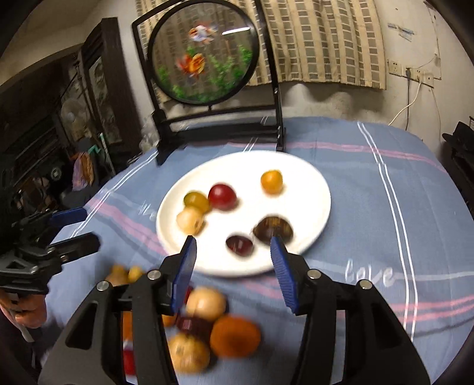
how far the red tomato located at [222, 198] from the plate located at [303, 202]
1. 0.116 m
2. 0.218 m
1. 0.116 m
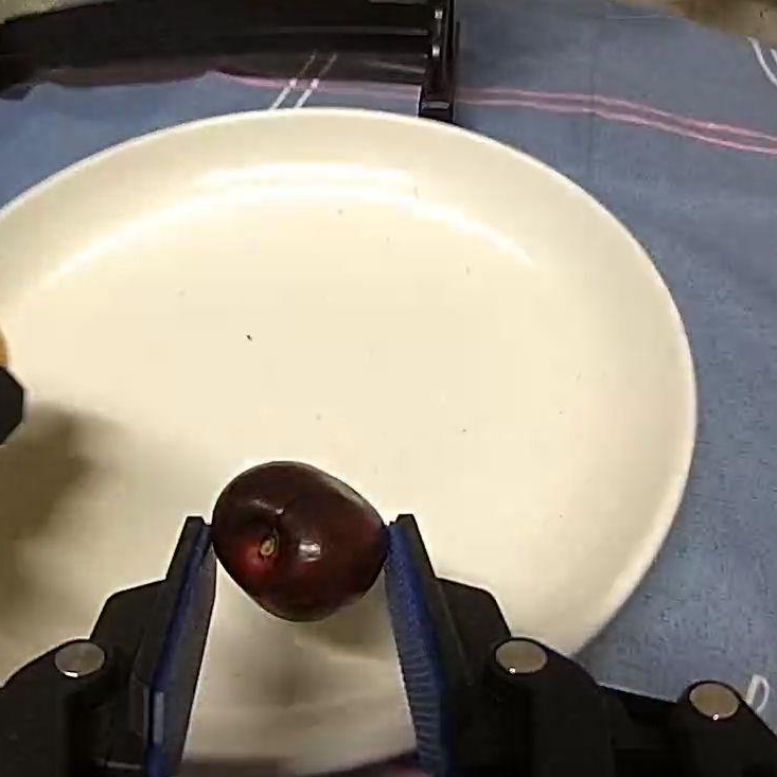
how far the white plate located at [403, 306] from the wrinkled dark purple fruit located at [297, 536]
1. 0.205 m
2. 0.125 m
2. 0.125 m
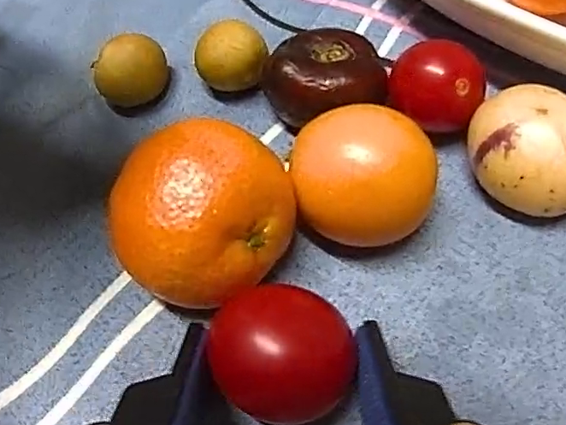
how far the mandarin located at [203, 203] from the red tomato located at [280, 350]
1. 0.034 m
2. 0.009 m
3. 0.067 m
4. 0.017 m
1. 0.034 m
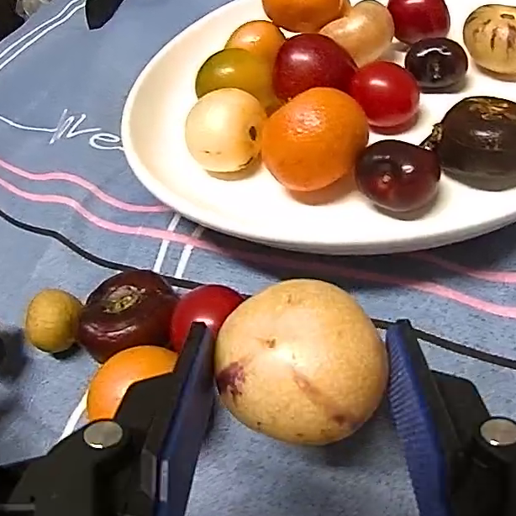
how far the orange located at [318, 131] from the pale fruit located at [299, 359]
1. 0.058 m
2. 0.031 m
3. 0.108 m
3. 0.108 m
